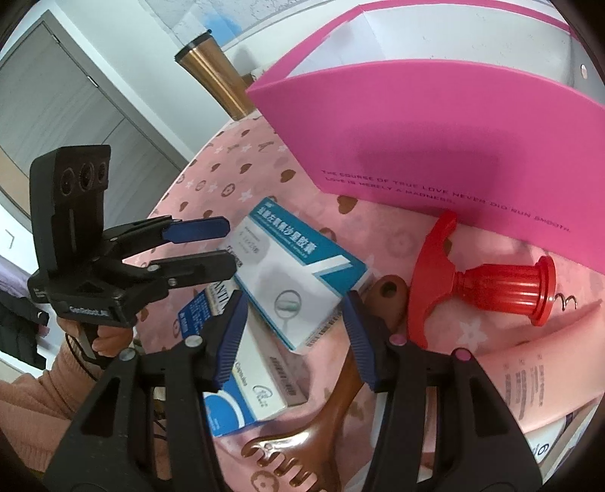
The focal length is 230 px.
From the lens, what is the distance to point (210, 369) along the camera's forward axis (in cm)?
6.6

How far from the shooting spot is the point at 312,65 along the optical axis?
0.152 m

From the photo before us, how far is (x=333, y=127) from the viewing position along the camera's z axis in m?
0.115

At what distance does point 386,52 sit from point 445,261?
29.2 cm

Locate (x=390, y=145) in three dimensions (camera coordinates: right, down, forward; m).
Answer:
(0.049, -0.046, 0.104)

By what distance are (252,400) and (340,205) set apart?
149 millimetres

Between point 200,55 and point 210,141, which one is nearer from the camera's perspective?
point 200,55

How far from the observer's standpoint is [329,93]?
93mm

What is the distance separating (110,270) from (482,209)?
21.2cm

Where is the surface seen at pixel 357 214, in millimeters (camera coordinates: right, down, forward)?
(47, -17, 167)

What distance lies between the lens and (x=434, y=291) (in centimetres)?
10.3

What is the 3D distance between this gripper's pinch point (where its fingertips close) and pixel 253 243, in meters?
0.063

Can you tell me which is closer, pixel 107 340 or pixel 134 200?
pixel 107 340

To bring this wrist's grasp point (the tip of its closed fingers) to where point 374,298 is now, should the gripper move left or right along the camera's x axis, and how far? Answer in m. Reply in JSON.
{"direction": "right", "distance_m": 0.042}

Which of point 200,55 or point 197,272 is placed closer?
point 197,272

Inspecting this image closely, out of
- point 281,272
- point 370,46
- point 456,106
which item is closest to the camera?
point 456,106

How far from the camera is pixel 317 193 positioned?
0.197 metres

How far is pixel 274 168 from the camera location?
0.817 ft

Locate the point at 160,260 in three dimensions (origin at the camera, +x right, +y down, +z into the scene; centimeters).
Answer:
(-7.5, 1.3, 11.6)

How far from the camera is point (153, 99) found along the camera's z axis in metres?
0.886

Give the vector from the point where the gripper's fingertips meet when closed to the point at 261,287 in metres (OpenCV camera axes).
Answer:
(-0.022, -0.004, 0.019)

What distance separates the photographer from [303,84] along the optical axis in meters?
0.095

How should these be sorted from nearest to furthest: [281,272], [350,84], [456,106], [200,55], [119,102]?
[456,106]
[350,84]
[281,272]
[200,55]
[119,102]

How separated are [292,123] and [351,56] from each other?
5.79 inches

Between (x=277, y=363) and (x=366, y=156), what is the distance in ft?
0.429

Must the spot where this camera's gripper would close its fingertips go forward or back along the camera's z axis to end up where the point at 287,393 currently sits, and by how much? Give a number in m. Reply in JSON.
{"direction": "back", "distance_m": 0.024}

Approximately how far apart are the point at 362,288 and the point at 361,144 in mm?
80
